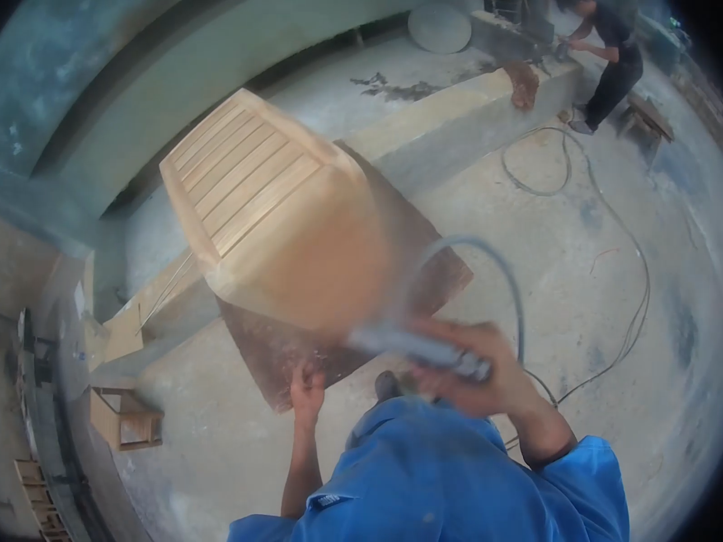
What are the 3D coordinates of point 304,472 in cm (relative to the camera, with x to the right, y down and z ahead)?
(-9.4, 36.4, 39.5)

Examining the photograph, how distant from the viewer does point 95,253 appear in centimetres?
179.3

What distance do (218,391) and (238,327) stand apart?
0.981 metres

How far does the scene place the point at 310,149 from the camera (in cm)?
42.5

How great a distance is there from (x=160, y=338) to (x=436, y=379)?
1.909 metres

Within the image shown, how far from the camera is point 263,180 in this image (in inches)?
16.94

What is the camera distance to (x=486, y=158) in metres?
1.589

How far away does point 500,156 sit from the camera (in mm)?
1583

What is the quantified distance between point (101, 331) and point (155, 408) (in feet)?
2.502

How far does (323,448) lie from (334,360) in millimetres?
1107

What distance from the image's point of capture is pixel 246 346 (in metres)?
0.828

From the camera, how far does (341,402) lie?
1371mm

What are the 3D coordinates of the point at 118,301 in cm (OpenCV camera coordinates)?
(-208.8, 26.7, 171.1)

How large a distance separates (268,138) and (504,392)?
0.532 metres

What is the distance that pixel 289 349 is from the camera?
0.809m

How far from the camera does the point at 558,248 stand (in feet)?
4.208

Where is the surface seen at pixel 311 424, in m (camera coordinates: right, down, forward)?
(-0.089, 0.289, 0.458)

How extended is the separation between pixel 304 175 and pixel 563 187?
5.903 ft
